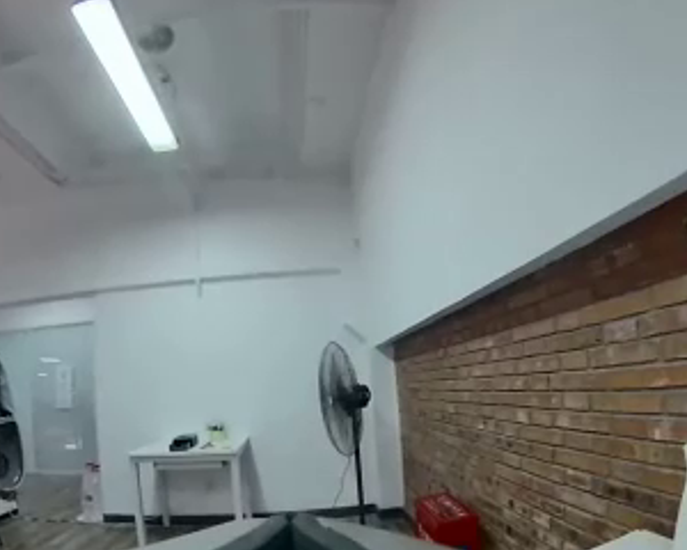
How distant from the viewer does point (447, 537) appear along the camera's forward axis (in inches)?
44.51

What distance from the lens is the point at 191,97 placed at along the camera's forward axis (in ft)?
7.685

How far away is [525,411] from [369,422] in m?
1.644

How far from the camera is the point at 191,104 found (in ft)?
7.880

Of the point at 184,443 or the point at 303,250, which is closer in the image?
the point at 184,443

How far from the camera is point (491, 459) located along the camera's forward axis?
1269 mm

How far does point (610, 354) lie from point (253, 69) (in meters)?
2.516

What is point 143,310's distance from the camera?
2666mm

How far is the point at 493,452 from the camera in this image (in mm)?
1265

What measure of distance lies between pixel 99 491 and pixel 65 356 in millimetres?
1321

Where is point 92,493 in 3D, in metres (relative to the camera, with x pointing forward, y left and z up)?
(2.123, 2.158, -1.829)

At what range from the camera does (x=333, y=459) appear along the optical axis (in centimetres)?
243.7

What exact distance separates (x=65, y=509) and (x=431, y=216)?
3.823 metres

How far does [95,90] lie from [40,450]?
3.234m

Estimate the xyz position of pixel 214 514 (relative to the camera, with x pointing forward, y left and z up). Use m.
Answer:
(2.152, 0.984, -1.846)

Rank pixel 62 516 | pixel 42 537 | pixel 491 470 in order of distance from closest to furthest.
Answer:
1. pixel 491 470
2. pixel 42 537
3. pixel 62 516

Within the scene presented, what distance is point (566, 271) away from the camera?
96.9 centimetres

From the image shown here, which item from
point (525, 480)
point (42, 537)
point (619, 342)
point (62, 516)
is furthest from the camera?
point (62, 516)

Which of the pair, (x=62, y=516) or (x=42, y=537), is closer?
(x=42, y=537)

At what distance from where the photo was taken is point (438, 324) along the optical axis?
6.195 feet

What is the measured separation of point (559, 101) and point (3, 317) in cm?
448.8

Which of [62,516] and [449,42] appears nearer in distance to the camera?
[449,42]

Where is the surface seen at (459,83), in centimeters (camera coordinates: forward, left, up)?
(126.5, -44.2, 72.9)
